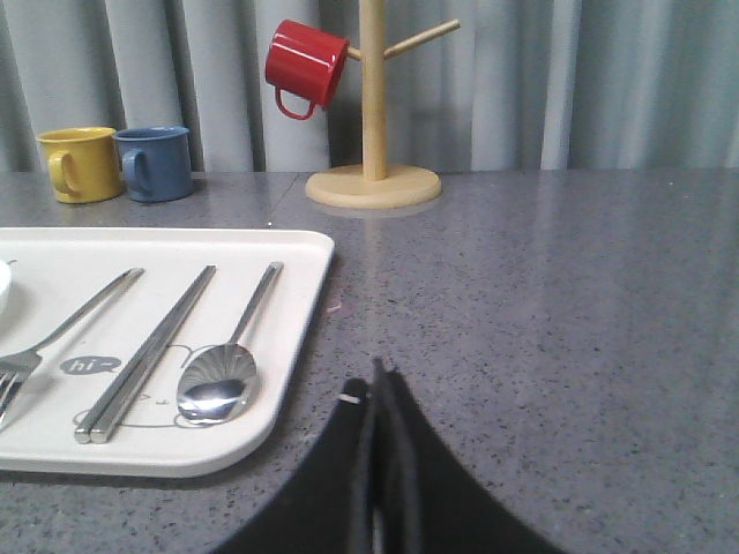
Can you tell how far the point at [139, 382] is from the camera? 28.9 cm.
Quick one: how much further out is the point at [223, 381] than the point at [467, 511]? 21.1 cm.
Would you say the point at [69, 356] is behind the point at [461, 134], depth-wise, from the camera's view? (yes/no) No.
